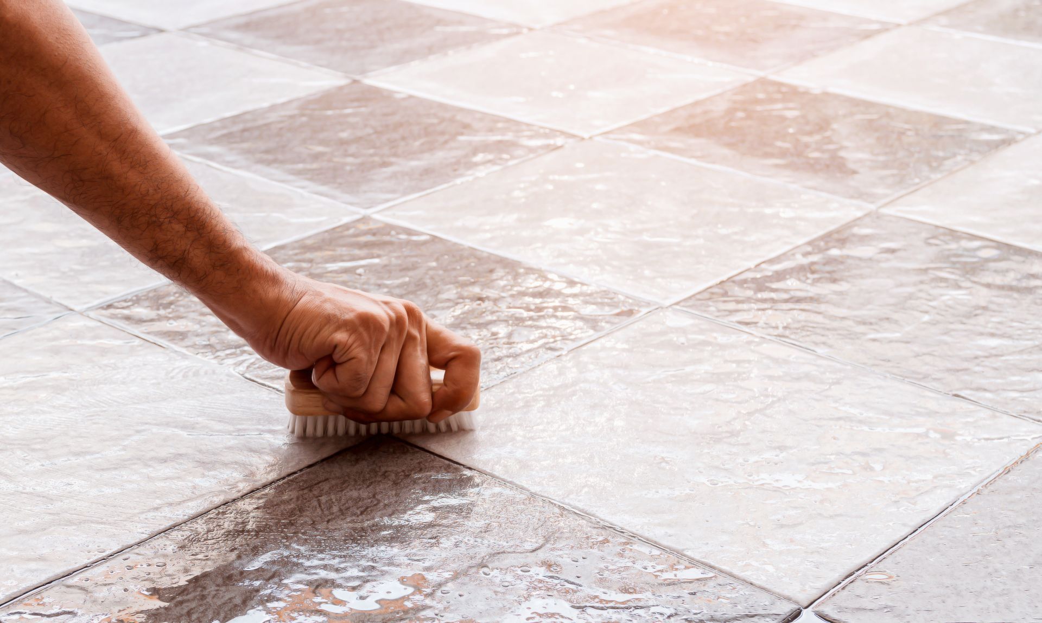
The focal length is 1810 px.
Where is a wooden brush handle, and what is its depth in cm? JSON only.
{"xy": [313, 397], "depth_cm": 118.0}
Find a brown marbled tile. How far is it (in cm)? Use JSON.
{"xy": [408, 273], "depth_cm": 143.9}
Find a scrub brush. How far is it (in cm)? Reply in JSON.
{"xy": [343, 426], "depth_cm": 120.0}
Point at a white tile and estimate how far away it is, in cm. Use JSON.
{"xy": [626, 216], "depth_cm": 156.3}
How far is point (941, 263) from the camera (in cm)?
146.3
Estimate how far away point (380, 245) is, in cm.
149.7
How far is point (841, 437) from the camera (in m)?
1.192
